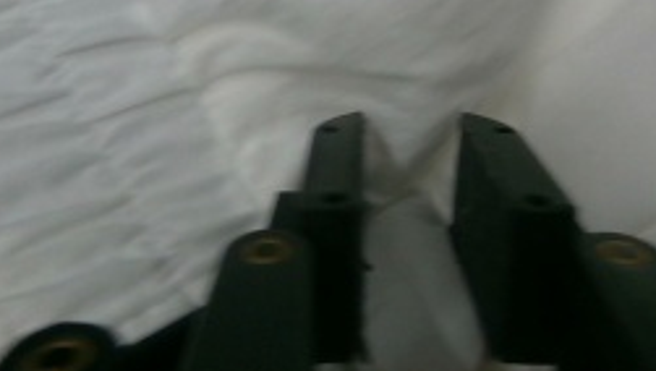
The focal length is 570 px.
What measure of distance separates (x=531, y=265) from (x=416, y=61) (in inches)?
2.38

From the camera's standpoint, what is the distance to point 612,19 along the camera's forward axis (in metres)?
0.115

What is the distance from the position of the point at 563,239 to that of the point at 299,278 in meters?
0.034

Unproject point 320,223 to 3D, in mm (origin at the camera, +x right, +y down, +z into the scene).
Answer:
(-1, 5, 77)

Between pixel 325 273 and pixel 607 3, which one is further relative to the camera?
pixel 607 3

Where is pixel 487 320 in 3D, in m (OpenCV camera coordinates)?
(0.023, 0.019, 0.082)

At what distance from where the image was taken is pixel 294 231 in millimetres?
77

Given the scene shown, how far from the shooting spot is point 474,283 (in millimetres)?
86

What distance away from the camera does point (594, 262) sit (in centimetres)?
6.7

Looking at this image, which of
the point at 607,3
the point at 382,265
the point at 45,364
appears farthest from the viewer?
the point at 607,3

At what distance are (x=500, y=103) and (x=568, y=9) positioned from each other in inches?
1.05

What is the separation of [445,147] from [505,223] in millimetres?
40

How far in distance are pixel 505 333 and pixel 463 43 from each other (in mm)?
67

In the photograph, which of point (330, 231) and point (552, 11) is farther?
point (552, 11)

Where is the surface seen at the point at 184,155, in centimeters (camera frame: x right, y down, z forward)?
(-3.2, -0.7, 12.7)

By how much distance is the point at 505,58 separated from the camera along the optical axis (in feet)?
0.392

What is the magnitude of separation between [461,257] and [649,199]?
0.129 ft

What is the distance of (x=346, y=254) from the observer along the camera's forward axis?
7.7 cm

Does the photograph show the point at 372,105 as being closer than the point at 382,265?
No

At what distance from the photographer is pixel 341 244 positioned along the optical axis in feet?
0.252

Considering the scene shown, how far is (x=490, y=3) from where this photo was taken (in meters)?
0.122

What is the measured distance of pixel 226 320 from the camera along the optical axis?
0.199ft

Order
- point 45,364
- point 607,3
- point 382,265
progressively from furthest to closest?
1. point 607,3
2. point 382,265
3. point 45,364
